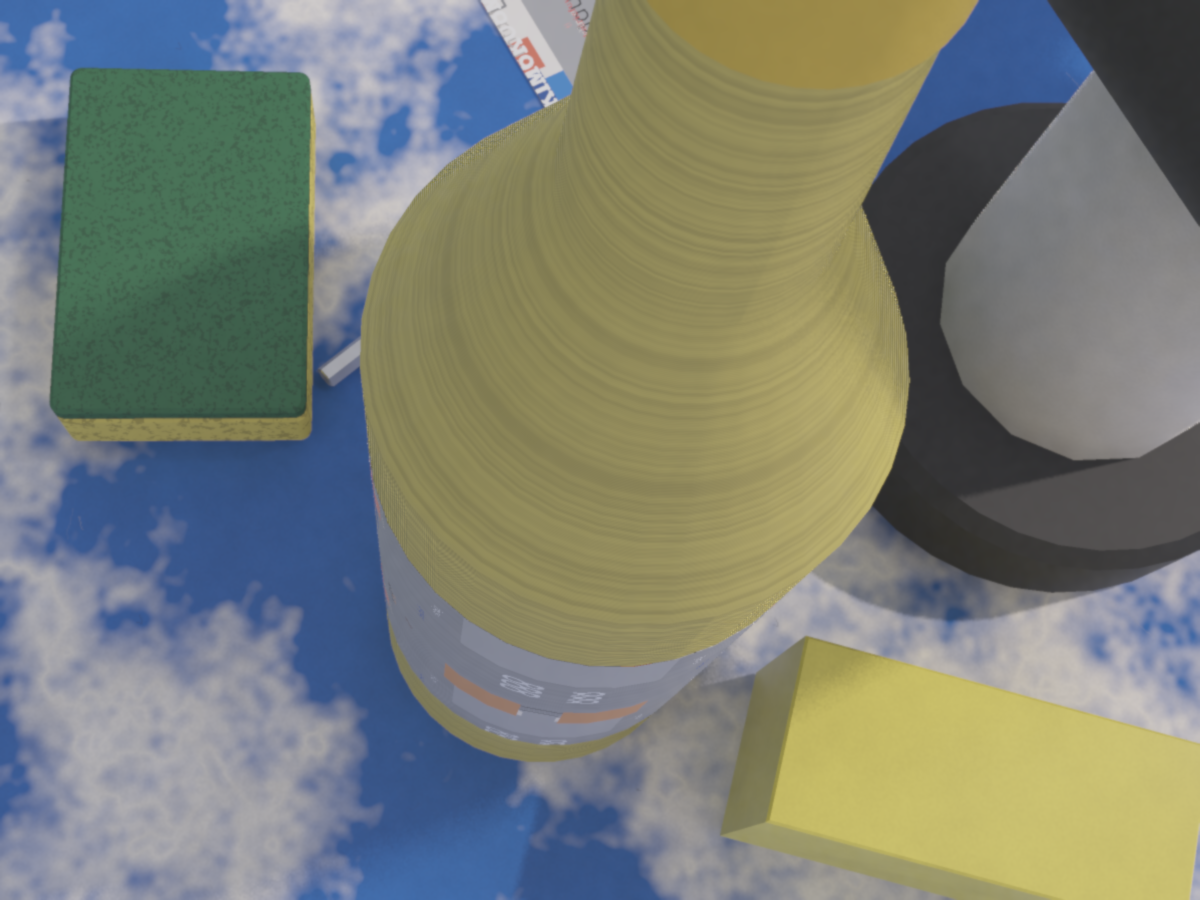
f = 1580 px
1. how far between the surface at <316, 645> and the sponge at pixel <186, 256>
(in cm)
10.0
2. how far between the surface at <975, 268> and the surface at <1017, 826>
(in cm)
12.6
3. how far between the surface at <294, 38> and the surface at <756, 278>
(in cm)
31.0
